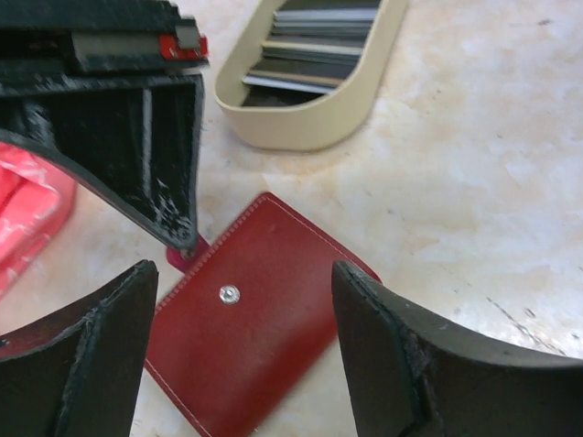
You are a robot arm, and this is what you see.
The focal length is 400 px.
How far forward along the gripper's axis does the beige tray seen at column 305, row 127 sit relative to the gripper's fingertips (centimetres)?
11.1 cm
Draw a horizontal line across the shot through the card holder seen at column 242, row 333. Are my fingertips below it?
no
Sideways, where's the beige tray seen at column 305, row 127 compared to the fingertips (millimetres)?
37 mm right
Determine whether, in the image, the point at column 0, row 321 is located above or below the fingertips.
below
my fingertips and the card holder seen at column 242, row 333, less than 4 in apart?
yes
